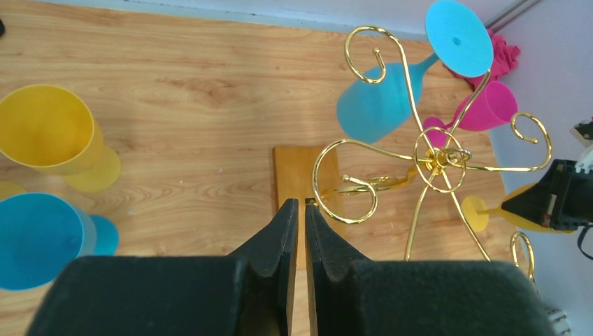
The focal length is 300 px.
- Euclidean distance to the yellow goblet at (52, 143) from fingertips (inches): 14.1
